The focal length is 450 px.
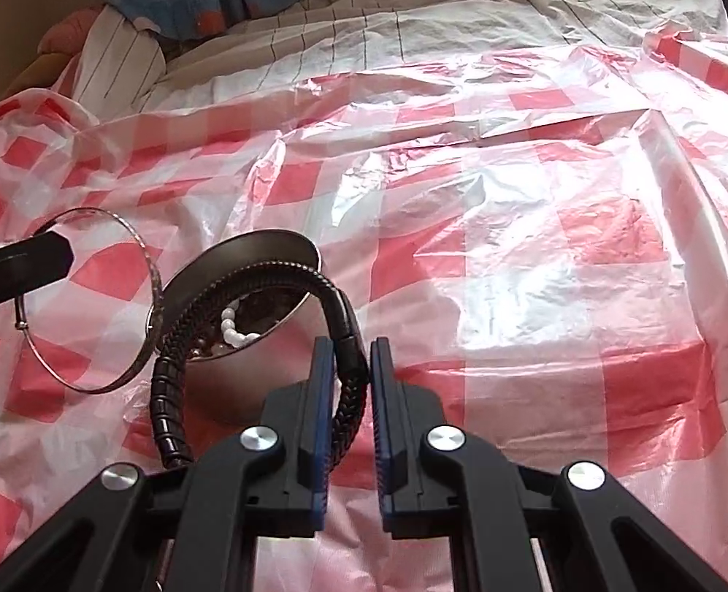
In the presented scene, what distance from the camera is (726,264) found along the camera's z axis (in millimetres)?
151

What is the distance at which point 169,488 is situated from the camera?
76 mm

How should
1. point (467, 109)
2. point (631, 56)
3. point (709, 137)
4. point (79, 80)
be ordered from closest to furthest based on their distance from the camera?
point (709, 137)
point (467, 109)
point (631, 56)
point (79, 80)

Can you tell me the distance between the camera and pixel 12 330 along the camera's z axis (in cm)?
24.6

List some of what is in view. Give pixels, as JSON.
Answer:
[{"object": "black cord bracelet", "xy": [176, 381]}, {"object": "tin", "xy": [239, 258]}]

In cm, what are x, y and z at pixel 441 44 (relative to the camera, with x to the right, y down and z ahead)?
(11.3, -35.4, 56.1)

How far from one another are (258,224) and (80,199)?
0.857 feet

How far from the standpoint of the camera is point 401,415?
0.09m

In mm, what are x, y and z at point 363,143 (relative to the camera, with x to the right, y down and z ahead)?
(0, -129, 366)

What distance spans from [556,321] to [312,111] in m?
0.36

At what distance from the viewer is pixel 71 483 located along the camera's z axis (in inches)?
6.96

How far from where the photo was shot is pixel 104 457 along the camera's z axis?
18.9cm

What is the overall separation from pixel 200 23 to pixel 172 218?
0.67m

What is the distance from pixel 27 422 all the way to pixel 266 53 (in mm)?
669

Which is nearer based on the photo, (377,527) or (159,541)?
(159,541)

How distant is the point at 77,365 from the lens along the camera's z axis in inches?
9.16

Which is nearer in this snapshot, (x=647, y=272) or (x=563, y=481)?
(x=563, y=481)

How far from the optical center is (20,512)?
0.535 ft
